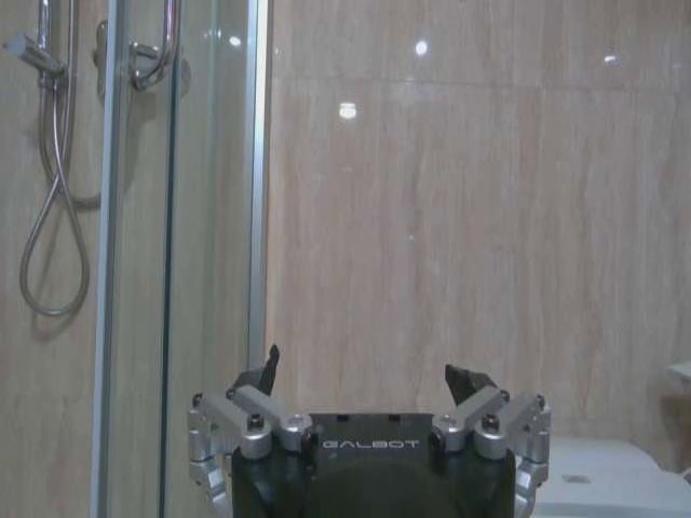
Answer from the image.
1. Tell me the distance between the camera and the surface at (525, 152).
84.5 centimeters
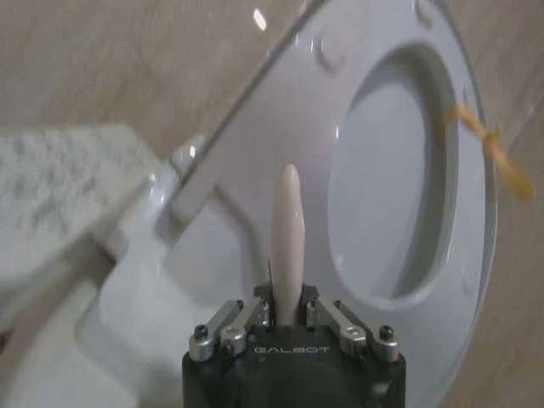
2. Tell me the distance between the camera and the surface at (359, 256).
39.6 centimeters
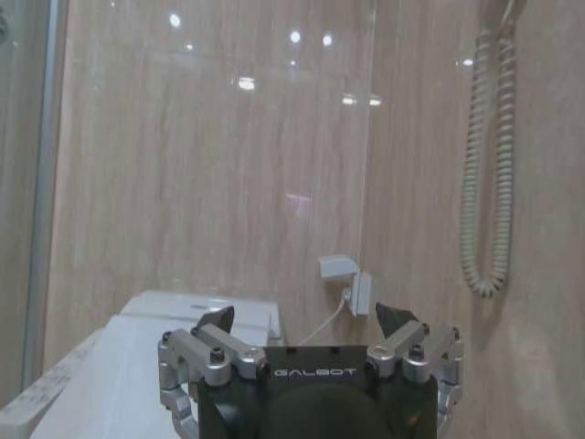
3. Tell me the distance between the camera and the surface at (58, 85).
97.1 centimeters
